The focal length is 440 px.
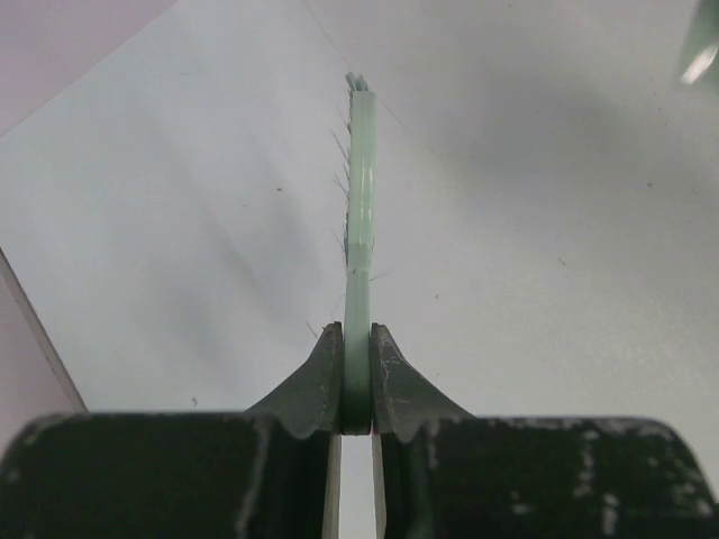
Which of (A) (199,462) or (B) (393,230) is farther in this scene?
(B) (393,230)

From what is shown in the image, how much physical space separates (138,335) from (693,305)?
0.526 metres

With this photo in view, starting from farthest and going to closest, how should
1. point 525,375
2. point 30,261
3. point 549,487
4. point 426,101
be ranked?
point 30,261 → point 426,101 → point 525,375 → point 549,487

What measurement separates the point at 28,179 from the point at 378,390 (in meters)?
0.553

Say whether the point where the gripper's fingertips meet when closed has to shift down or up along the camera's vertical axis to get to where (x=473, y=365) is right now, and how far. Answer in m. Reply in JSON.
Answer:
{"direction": "down", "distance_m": 0.067}

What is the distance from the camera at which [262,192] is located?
1.455ft

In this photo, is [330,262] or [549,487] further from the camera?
[330,262]

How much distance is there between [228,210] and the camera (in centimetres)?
44.7

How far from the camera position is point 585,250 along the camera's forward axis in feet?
1.299

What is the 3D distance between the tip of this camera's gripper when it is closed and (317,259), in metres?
0.285

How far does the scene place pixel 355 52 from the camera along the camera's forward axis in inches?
17.38

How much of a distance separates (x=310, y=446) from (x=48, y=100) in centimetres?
58.4

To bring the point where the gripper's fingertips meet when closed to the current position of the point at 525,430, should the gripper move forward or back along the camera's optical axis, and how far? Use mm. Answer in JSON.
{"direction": "back", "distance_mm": 115}

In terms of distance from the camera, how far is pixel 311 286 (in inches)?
16.87

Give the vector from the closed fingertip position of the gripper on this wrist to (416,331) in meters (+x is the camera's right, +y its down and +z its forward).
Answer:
(0.051, 0.037, 0.261)

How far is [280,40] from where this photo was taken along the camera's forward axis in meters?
0.453

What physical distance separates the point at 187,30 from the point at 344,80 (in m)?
0.185

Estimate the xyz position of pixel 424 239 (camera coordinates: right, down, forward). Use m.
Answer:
(0.058, -0.032, 0.417)

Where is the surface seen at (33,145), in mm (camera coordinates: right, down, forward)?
(-368, -142, 484)

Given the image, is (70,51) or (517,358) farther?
(70,51)

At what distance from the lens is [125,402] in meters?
0.445

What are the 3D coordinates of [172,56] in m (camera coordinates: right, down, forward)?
(-0.206, -0.233, 0.469)

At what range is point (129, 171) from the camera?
0.466 meters

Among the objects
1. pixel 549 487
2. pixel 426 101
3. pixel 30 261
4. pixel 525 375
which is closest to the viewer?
pixel 549 487

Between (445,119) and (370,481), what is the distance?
349 mm

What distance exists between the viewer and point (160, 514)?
0.030m

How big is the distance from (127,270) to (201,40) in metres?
0.256
